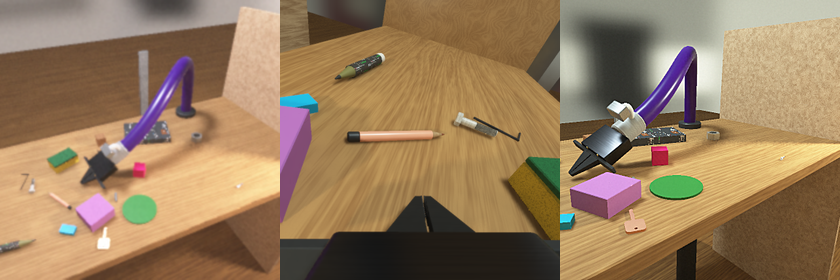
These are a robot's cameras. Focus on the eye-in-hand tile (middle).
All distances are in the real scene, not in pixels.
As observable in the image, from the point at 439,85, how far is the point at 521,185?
0.775 ft

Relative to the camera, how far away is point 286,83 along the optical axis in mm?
212

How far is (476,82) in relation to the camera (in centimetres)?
43.6

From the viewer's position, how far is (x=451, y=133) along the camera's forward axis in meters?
0.23

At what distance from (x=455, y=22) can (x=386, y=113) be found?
2.055ft

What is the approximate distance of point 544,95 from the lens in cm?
50.9

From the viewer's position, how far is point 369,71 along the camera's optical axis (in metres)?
0.31

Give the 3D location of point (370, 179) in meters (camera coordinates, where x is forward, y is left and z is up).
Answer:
(0.144, 0.039, -0.031)

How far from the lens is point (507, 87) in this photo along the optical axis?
47.7cm

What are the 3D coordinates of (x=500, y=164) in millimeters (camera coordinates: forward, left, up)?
(212, -88, -26)

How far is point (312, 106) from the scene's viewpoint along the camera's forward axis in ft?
0.59

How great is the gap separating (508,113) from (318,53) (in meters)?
0.35

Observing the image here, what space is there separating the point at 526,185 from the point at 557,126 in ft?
0.82

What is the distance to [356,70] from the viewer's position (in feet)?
0.87

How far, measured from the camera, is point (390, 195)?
0.14m

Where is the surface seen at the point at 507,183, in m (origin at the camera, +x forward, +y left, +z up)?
(0.189, -0.085, -0.043)
